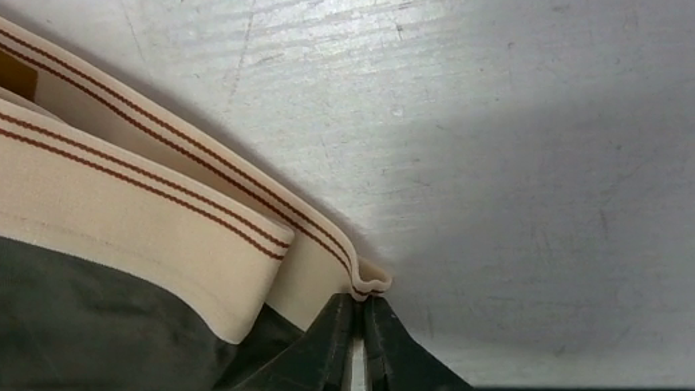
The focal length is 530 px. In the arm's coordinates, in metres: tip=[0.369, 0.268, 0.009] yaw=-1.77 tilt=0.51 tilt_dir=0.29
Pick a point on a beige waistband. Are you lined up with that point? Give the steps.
Beige waistband: pixel (95, 201)
Where the gripper would land: (352, 293)
Error right in the picture: about -0.066 m
Error up in the picture: about 0.029 m
Picture right, in the arm's axes = (cos(yaw), sin(yaw)) = (cos(-1.77), sin(-1.77)) = (-0.198, -0.980)
Picture up, in the arm's axes = (-sin(yaw), cos(yaw)) = (0.980, -0.198)
Move = error right * picture right + error up * picture up = -0.066 * (-0.198, -0.980) + 0.029 * (0.980, -0.198) = (0.041, 0.059) m
New position = tip + move = (0.369, 0.268) + (0.041, 0.059) = (0.410, 0.327) m
Length of the move = sqrt(0.041^2 + 0.059^2) = 0.072 m
Lined up (within 0.02 m)? 0.072 >= 0.02, so no
